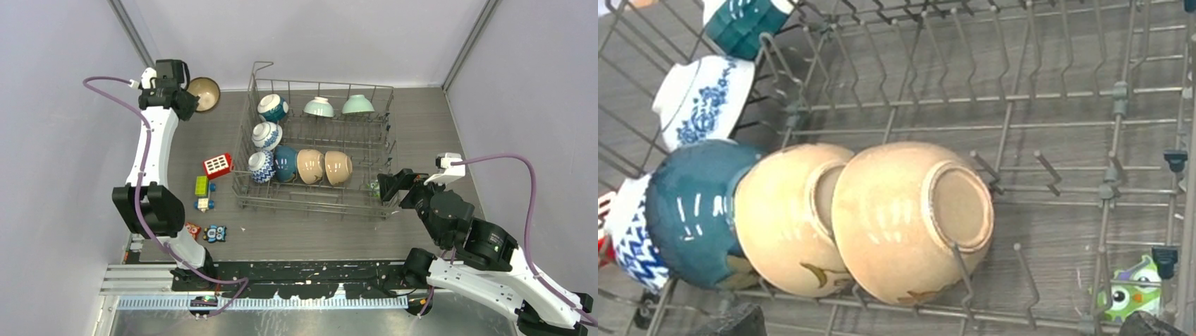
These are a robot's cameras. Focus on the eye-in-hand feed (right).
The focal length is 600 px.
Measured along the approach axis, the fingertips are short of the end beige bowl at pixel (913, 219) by 16.7 cm.
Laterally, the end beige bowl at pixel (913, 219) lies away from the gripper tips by 2.0 cm left.
